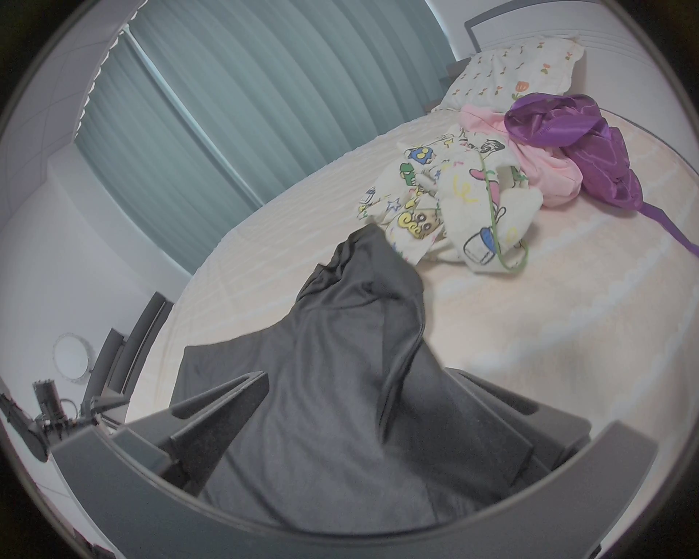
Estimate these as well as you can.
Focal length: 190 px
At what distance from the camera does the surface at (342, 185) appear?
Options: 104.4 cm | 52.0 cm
52.0 cm

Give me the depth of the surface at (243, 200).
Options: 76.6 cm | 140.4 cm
140.4 cm

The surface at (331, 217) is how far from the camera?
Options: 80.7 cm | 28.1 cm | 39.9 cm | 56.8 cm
39.9 cm

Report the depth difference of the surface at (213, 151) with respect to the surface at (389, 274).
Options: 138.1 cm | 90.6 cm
90.6 cm

